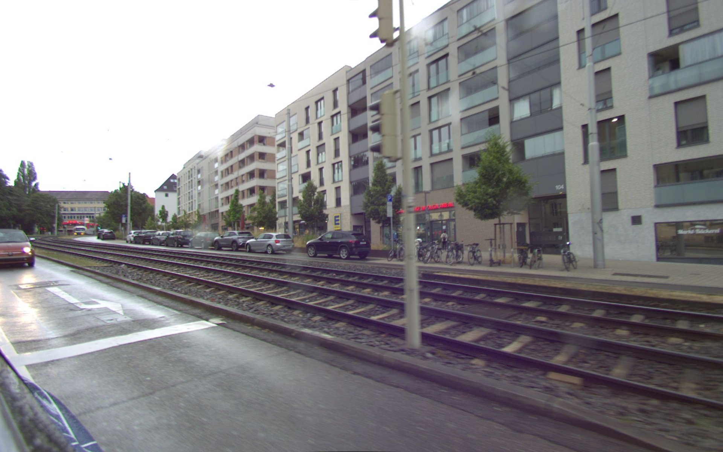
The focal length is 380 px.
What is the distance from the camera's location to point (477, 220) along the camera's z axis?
28567mm

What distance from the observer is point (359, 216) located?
141 feet

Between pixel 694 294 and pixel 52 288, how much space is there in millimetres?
13709

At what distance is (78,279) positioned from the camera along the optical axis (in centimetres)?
1017

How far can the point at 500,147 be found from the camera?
19.4 metres

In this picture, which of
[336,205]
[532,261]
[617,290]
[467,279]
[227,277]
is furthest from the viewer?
[336,205]

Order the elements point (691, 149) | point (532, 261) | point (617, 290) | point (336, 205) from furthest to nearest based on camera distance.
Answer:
point (336, 205)
point (691, 149)
point (532, 261)
point (617, 290)

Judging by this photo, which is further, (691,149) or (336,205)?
(336,205)

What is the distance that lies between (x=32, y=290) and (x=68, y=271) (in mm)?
4453

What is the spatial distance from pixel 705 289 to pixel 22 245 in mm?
23085

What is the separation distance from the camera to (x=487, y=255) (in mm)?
19703

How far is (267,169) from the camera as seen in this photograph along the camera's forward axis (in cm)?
6583

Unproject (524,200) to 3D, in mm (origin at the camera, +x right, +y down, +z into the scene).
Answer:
(8473, -1196, 18849)

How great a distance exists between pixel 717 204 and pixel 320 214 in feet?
88.4

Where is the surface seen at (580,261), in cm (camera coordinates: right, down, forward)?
(940, 152, 1575)

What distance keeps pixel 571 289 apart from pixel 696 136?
1663cm

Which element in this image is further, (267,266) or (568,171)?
(568,171)

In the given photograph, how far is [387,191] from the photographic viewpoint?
2215cm

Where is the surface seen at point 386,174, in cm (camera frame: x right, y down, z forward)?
(218, -350, 2681)

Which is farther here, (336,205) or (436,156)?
(336,205)

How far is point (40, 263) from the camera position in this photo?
599 inches

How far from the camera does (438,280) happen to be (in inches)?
425

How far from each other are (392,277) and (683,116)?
1847 centimetres
